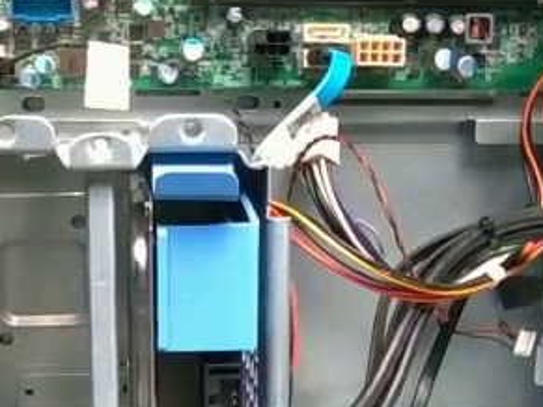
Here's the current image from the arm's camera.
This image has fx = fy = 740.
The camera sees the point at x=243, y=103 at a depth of 29.6 cm.
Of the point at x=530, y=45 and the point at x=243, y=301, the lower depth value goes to the point at x=243, y=301.
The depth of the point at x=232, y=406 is 15.8 cm.
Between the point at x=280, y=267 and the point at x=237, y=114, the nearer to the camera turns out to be the point at x=280, y=267.
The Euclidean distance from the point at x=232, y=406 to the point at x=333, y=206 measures 13.8 cm.
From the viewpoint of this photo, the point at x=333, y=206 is 28.5 cm away.
